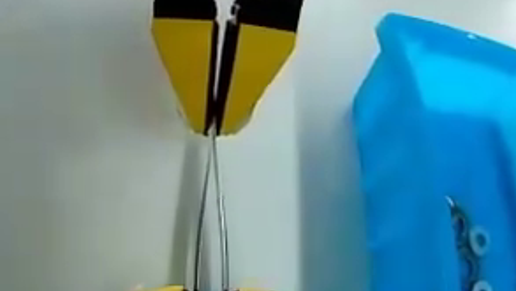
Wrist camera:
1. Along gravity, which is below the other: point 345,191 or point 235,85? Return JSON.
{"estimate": "point 345,191"}
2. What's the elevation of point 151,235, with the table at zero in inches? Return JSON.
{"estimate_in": 0.0}
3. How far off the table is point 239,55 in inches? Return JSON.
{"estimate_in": 1.7}
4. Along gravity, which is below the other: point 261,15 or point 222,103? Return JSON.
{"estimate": "point 222,103"}
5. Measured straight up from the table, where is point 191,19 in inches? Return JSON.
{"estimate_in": 2.1}
